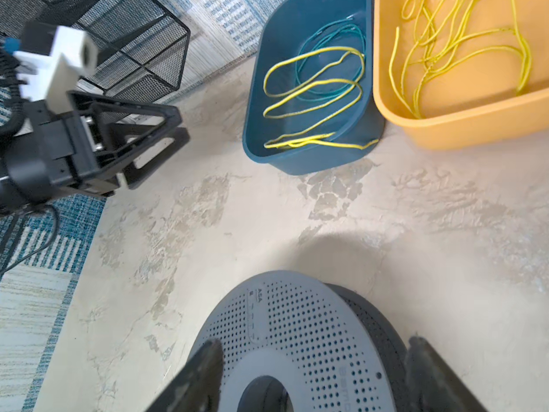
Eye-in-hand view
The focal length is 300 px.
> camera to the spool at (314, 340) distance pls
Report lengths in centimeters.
Roughly 21.2 centimeters from the viewpoint.
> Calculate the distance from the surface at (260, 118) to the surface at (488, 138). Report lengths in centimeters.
Around 25.5 centimeters.
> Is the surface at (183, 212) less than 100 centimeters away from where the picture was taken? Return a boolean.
true
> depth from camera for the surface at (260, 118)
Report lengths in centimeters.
About 37.8 centimeters.
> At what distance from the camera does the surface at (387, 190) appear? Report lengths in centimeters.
28.2 centimeters from the camera.
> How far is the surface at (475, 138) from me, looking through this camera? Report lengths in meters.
Maybe 0.221 meters.
